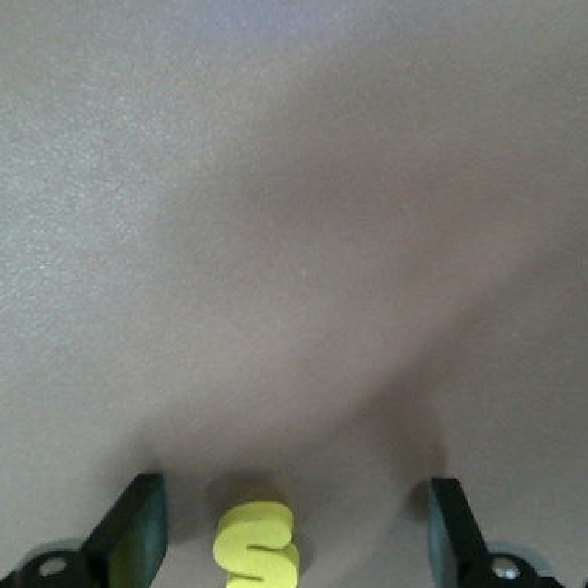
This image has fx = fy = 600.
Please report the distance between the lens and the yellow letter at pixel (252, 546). That's 14.4 cm.
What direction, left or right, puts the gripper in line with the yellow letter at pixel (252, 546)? I'm going with left.
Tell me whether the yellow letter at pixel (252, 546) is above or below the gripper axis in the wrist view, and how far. Looks like 0.1 cm down.
